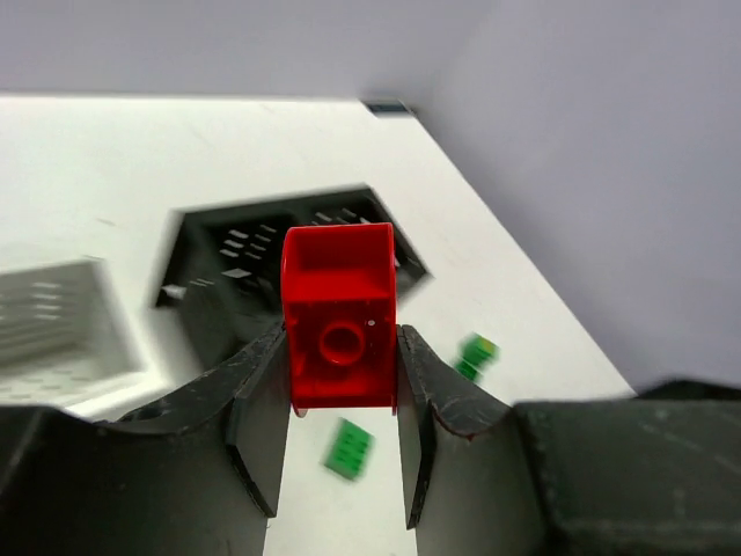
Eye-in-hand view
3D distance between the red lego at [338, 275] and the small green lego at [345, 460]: 30.0 centimetres
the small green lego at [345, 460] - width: 3.1 centimetres
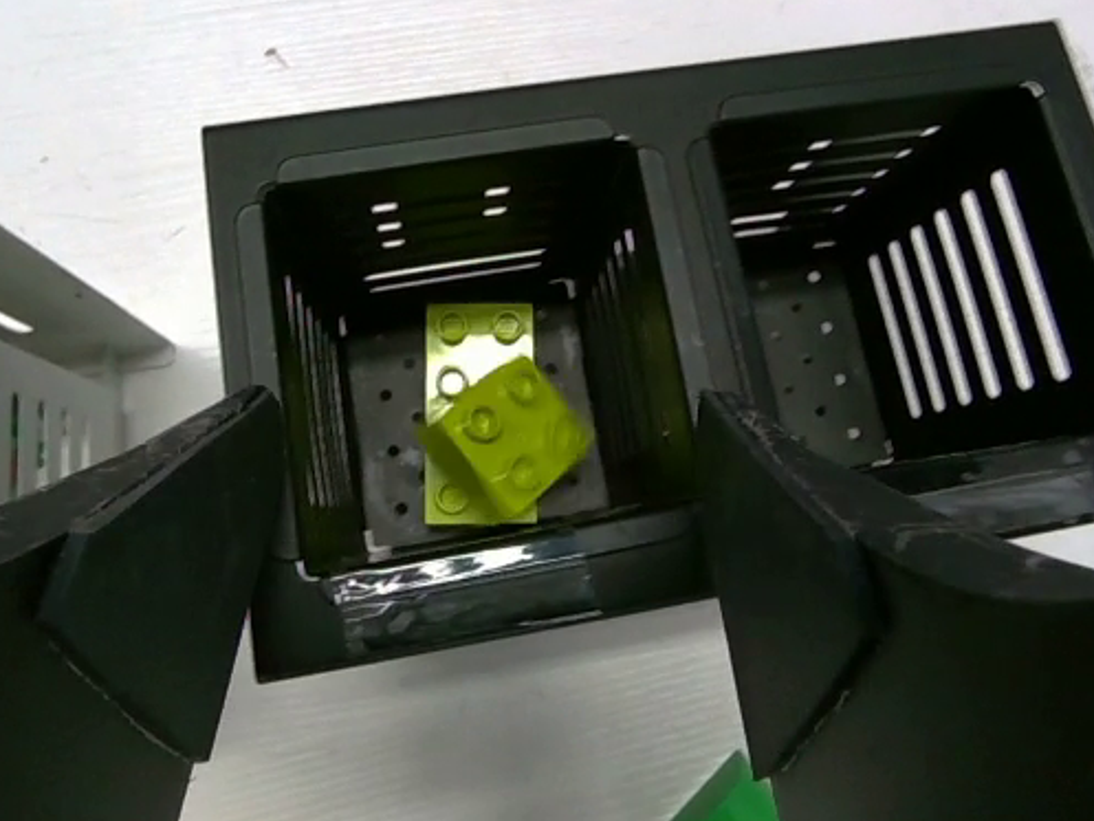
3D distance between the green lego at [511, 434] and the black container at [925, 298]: 12.2 centimetres
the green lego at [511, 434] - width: 3.5 centimetres
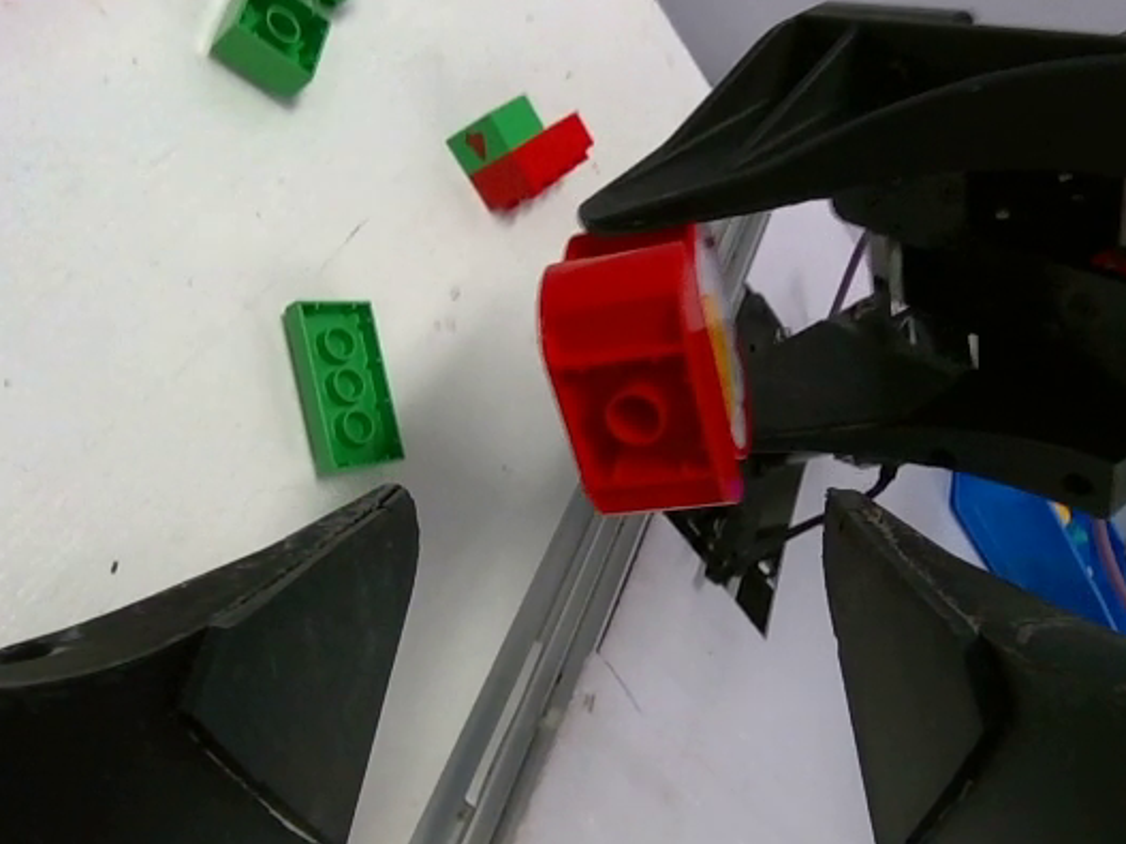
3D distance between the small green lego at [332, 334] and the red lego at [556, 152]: 15.4 centimetres
